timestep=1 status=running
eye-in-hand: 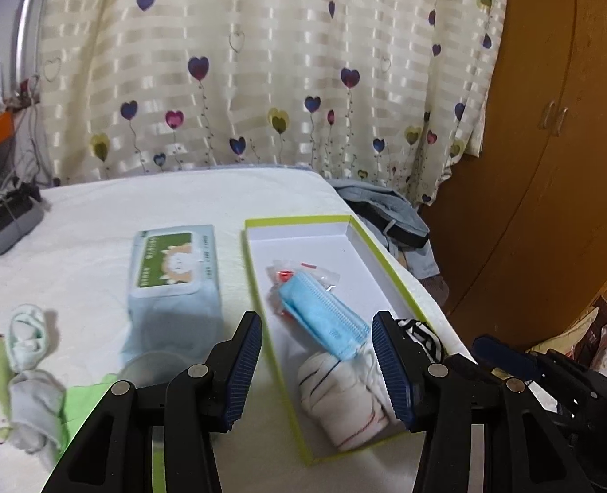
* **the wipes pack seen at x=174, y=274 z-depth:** 205 mm
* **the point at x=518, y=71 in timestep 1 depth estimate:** 541 mm
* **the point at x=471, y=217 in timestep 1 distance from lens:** 874 mm
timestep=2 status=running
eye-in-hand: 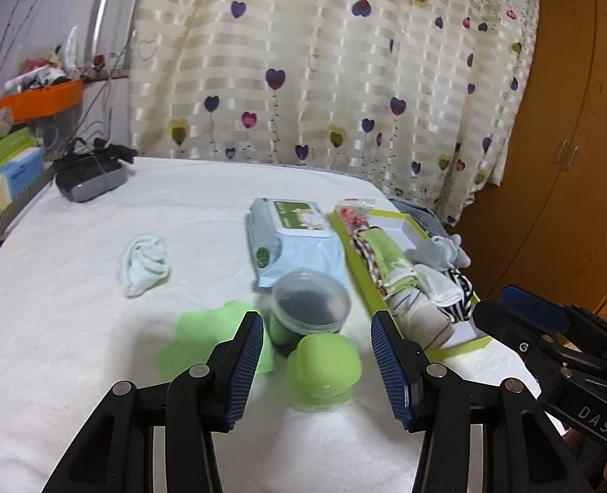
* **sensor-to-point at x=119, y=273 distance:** 229 mm
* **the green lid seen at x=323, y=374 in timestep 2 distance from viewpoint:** 175 mm
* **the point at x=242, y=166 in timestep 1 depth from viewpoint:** 559 mm
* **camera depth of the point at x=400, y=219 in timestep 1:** 737 mm
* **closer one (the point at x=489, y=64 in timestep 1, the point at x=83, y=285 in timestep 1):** the point at x=83, y=285 in timestep 1
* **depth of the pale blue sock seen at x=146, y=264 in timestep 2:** 240 mm
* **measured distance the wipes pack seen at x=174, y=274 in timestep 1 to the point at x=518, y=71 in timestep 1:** 1051 mm
